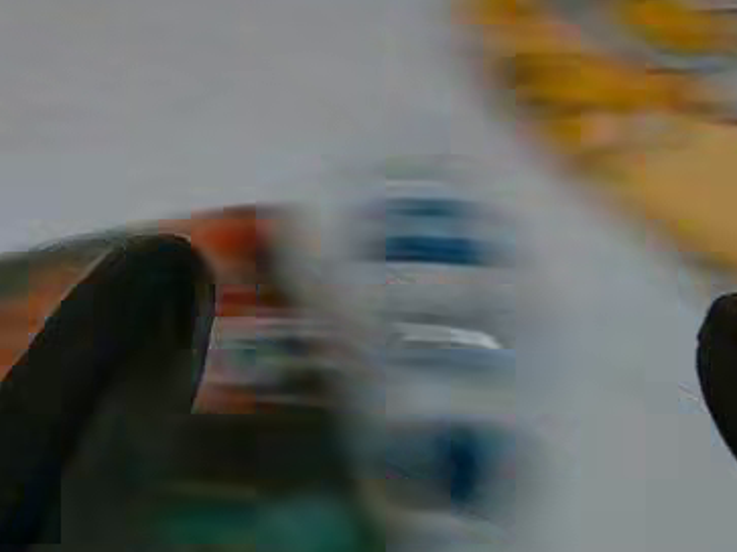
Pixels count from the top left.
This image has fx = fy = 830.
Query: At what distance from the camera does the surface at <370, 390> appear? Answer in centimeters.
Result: 29.2 cm.
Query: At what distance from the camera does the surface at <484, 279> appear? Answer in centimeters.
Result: 30.3 cm.
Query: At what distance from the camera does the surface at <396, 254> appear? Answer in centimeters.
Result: 31.0 cm.
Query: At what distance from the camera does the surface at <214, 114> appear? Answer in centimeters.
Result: 45.6 cm.
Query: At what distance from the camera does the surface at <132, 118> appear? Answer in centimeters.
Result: 44.7 cm.
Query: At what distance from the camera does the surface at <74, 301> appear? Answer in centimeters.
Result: 8.7 cm.
